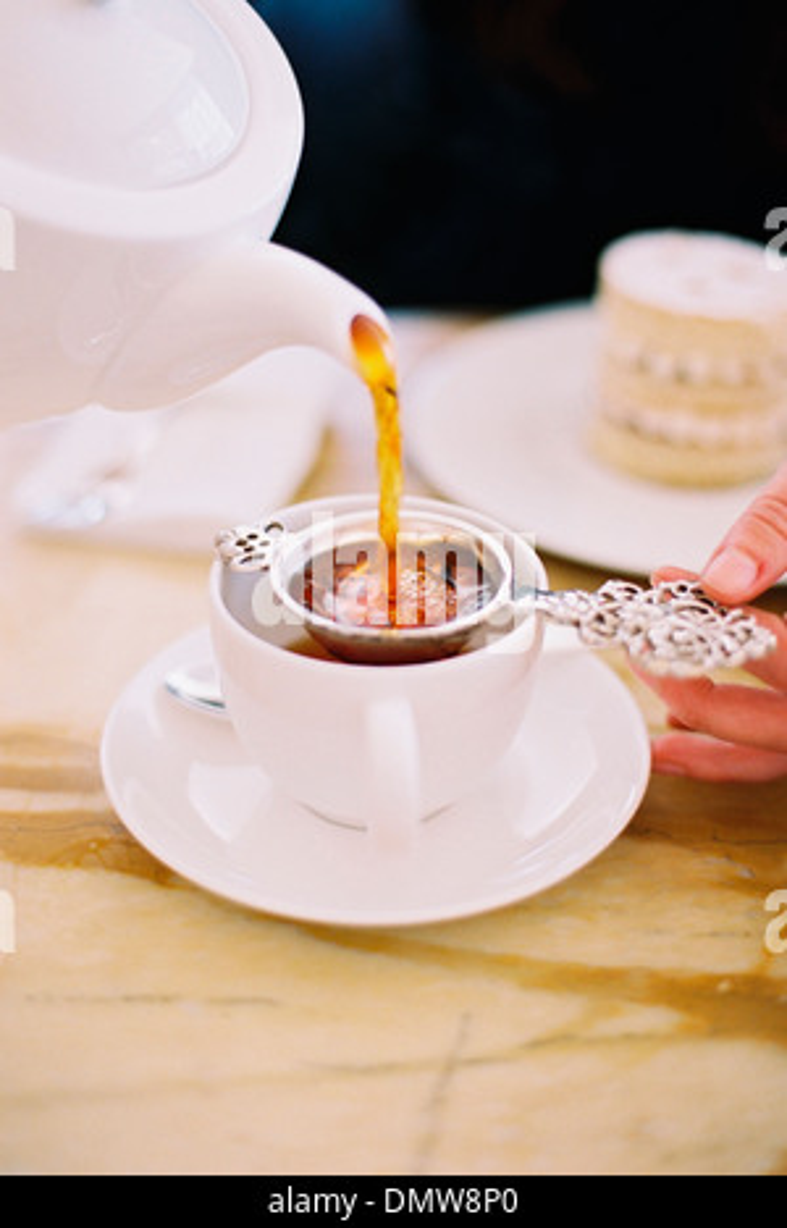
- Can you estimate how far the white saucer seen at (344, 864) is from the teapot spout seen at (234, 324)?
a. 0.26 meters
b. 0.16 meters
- b
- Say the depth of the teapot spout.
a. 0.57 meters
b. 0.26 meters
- a
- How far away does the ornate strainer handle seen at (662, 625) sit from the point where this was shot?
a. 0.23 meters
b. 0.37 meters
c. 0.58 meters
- c
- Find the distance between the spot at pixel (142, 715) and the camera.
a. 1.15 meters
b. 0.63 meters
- b
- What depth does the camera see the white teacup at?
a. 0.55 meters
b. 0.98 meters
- a
